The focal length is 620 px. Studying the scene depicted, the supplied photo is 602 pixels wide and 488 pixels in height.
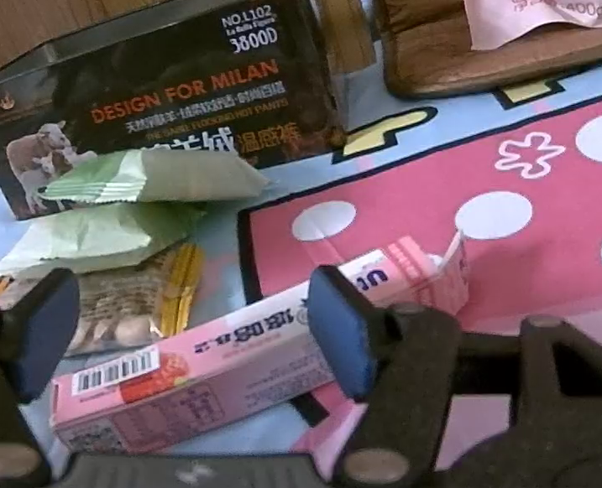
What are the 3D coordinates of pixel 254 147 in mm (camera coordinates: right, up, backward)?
(-23, 47, -304)

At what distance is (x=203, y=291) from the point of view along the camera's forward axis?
233mm

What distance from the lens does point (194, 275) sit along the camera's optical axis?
0.235m

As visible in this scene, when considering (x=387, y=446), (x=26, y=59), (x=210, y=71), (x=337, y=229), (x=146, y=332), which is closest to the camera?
(x=387, y=446)

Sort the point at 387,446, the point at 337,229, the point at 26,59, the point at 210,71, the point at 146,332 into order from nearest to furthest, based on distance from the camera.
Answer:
1. the point at 387,446
2. the point at 146,332
3. the point at 337,229
4. the point at 210,71
5. the point at 26,59

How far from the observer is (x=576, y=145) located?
0.232 meters

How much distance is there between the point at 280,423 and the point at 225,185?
0.389 ft

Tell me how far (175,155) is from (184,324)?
0.235ft

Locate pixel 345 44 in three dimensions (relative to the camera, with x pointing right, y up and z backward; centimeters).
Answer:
(3.3, 13.6, -41.8)

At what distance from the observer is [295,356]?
167mm

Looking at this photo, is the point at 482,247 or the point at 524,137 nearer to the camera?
the point at 482,247

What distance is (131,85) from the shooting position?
0.291 m

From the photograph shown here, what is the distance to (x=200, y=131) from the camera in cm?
30.1

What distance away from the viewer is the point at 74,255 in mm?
209

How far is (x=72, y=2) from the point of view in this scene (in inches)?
16.57

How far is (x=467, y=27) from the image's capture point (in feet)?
1.230

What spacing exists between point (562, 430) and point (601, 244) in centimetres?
13.6

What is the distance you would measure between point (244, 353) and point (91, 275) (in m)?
0.090

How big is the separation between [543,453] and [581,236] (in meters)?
0.145

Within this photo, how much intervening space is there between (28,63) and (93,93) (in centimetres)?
12.6

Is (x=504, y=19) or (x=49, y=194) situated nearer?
(x=49, y=194)

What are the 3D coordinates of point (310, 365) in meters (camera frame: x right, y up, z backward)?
(0.003, -0.033, -0.170)

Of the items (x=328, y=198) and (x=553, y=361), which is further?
(x=328, y=198)
